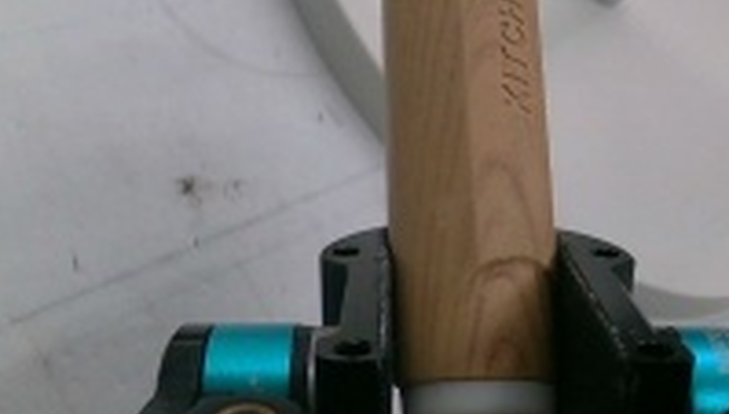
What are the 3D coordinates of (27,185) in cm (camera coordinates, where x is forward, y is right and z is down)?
(13.9, -5.8, -0.4)

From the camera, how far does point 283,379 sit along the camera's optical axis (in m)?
0.080

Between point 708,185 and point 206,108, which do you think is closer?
point 206,108

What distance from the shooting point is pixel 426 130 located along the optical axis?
106mm

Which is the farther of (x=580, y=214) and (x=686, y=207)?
(x=686, y=207)

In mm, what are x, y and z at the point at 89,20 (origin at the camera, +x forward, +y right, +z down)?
(161, -54, -37)

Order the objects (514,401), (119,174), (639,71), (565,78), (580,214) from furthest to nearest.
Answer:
(639,71), (565,78), (580,214), (119,174), (514,401)

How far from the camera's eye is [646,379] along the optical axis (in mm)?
74

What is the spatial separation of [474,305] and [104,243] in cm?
7.5

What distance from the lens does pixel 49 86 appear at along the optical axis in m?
0.150

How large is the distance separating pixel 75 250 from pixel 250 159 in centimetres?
4.2

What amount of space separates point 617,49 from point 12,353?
0.183m

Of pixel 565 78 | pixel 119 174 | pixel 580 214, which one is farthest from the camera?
pixel 565 78

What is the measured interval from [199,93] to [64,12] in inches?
1.16

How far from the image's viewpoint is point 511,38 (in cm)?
11.2

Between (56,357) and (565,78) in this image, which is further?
(565,78)

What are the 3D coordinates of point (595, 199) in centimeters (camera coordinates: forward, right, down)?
(19.7, 5.8, -0.2)

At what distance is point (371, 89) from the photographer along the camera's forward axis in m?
0.183

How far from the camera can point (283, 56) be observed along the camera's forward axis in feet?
0.600

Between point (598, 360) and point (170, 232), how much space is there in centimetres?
9.1

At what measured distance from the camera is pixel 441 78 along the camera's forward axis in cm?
10.8

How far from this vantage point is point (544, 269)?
98 mm
